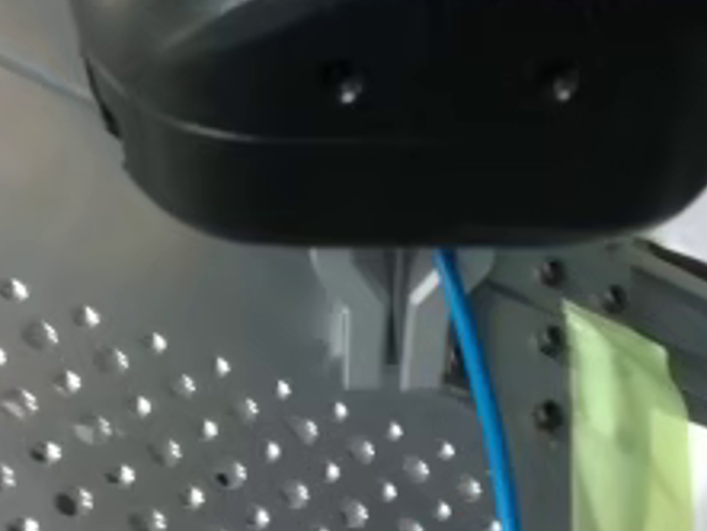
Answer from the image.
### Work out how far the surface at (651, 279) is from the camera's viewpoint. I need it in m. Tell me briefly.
The distance from the camera to the surface at (651, 279) is 0.403 meters.

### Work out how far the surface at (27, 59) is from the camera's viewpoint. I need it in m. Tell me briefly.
The distance from the camera to the surface at (27, 59) is 0.292 meters.

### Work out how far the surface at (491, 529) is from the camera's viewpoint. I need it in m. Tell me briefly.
The distance from the camera to the surface at (491, 529) is 0.304 meters.

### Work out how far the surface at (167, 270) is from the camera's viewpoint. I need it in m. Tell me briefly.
The distance from the camera to the surface at (167, 270) is 0.285 meters.

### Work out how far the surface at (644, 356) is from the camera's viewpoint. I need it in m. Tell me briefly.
The distance from the camera to the surface at (644, 356) is 0.374 meters.

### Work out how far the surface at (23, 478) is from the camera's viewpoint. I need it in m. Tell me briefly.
The distance from the camera to the surface at (23, 478) is 0.238 meters.

